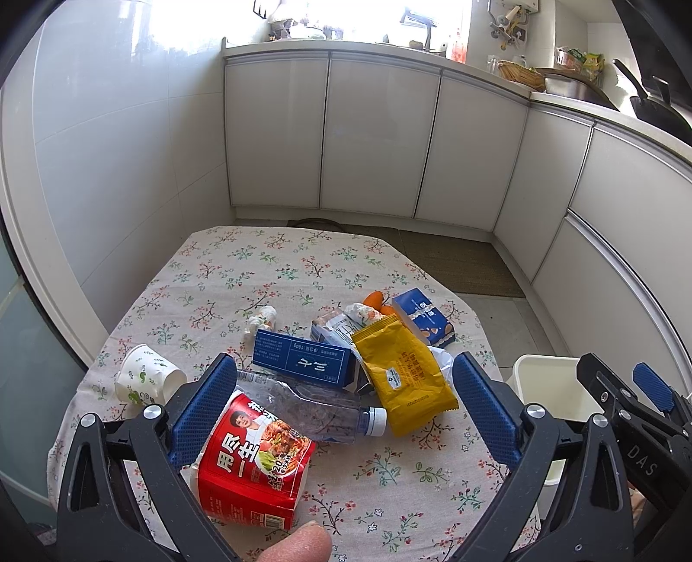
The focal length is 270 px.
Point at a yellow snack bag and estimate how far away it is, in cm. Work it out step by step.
Location: (407, 379)
Edges: (374, 386), (433, 356)
Size in pixels = √((433 − 374)² + (386 − 356)²) = 66 px
Actual size ≈ 7.1 cm
Depth = focal length × actual size / size in pixels = 270 × 7.1 / 66 = 29.0 cm
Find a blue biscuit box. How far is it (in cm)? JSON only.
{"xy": [306, 359], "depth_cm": 25.9}
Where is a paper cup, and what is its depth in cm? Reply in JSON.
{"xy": [147, 379], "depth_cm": 22.6}
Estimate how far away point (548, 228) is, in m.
0.71
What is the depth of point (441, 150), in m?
0.89
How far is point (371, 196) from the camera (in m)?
1.04
